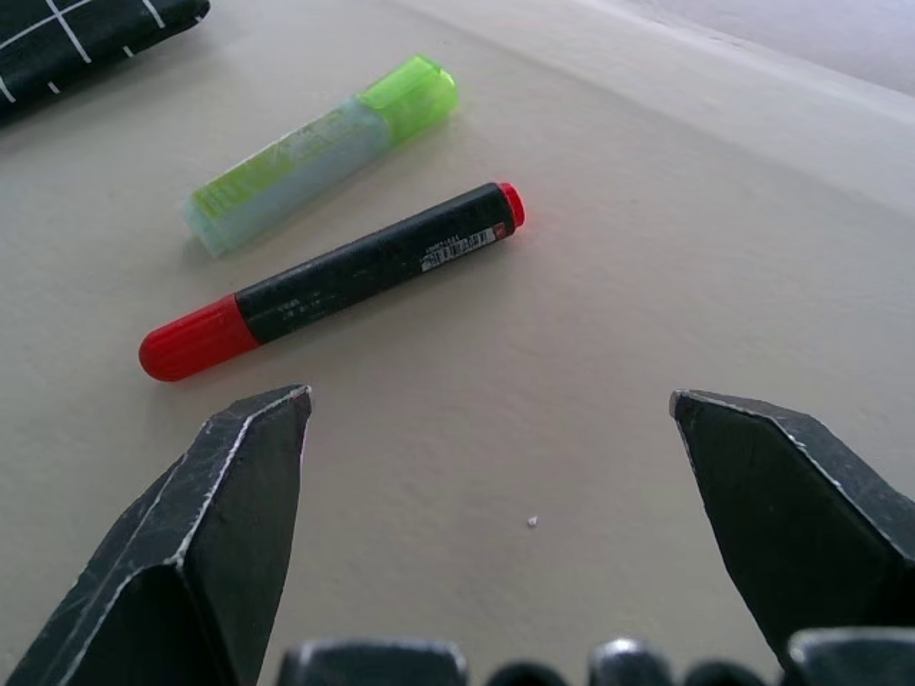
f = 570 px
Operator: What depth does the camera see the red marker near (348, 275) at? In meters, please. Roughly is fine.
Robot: That's 0.18 m.
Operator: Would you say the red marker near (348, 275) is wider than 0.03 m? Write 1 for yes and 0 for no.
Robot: 0
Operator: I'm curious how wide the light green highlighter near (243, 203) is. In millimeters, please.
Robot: About 24 mm, judging by the image.
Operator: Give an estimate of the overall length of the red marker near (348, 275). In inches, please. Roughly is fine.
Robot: Around 5 in long.
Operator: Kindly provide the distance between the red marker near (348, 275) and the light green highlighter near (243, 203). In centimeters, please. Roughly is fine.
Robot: roughly 6 cm
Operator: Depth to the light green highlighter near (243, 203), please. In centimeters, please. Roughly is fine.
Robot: I'd say 20 cm.
